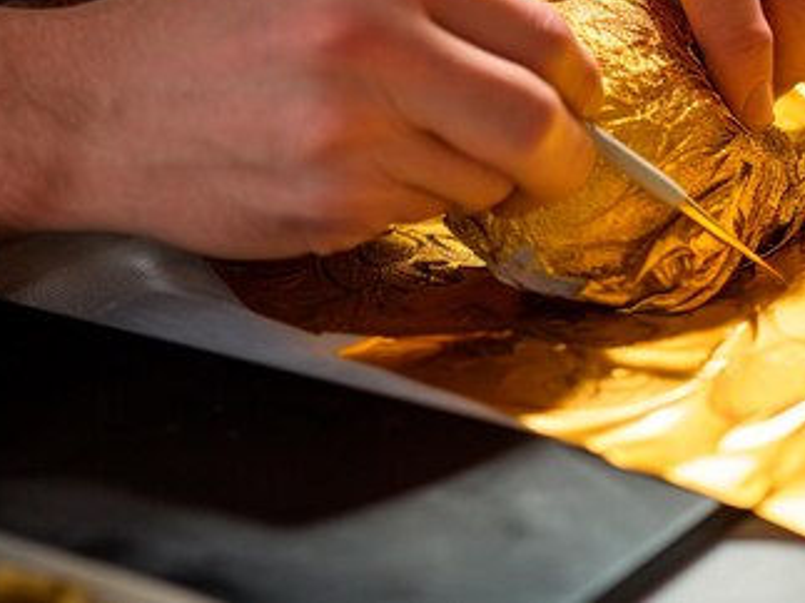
Question: please estimate depth for the gold-wrapped chocolate egg at 671,138
(1) 664 mm
(2) 1312 mm
Answer: 1

Question: For this image, is the needle-like tool at 591,128 less than 300 mm away from the camera?
(1) No
(2) Yes
Answer: 1

Question: Kindly provide the distance between the needle-like tool at 591,128 and point 400,424.
(1) 139 mm
(2) 82 mm
Answer: 2

Question: What is the distance between the camera and point 400,424?
(1) 310 mm
(2) 633 mm
Answer: 2

Question: Quick one: depth of point 16,370?
(1) 93 mm
(2) 345 mm
(3) 665 mm
(4) 179 mm
Answer: 3

